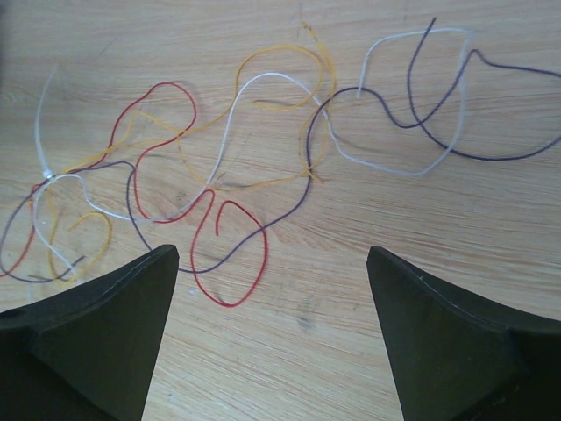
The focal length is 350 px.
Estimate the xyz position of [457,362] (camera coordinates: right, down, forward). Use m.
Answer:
(0.038, 0.033, 0.075)

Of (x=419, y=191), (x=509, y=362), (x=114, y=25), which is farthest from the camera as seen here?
(x=114, y=25)

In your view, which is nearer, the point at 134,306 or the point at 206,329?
the point at 134,306

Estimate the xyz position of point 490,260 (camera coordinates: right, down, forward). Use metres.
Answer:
(0.140, 0.032, 0.230)

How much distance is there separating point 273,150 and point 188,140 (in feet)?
0.318

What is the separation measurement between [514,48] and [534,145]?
84 mm

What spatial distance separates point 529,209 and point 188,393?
0.285 meters

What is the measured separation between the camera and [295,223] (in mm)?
284

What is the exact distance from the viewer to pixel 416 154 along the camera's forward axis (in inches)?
10.54

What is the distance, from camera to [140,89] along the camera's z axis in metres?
0.394

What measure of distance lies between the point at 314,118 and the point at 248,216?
102mm

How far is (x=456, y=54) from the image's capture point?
28.1 centimetres

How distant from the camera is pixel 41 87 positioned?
46.1 cm

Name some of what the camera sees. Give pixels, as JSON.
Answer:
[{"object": "wires", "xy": [266, 250]}, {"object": "zip tie", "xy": [46, 174]}]

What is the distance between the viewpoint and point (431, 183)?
0.258 metres

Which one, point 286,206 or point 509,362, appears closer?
point 509,362

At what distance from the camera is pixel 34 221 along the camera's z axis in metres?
0.388

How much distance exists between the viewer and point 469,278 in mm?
231
